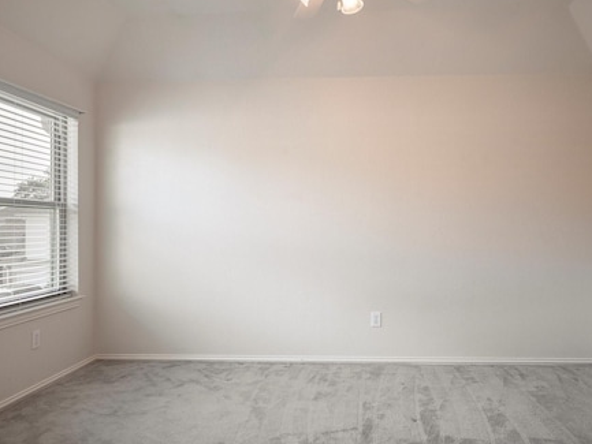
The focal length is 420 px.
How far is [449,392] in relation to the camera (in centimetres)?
277

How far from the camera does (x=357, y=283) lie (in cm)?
347

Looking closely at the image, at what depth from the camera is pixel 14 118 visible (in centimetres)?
291

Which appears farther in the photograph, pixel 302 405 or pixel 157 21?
pixel 157 21

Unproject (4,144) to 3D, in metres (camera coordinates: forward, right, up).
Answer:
(2.83, -1.87, 0.50)

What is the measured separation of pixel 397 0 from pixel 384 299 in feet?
7.47

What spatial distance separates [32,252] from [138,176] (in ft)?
3.22

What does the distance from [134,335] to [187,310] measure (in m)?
0.50

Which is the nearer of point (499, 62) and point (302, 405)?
point (302, 405)

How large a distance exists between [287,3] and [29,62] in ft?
5.92

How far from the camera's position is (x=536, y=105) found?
3.31 metres

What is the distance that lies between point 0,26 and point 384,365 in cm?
354

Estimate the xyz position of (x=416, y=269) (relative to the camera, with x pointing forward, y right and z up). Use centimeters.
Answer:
(342, 101, -40)

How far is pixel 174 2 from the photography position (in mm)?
3020

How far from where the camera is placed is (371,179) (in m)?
3.46

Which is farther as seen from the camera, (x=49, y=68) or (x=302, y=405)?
(x=49, y=68)

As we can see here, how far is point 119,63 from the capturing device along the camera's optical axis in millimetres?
3529

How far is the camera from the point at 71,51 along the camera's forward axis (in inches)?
127

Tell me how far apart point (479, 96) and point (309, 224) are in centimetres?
176

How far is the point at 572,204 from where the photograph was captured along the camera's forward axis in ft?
10.7

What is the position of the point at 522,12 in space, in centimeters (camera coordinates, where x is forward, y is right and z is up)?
(295, 166, 152)
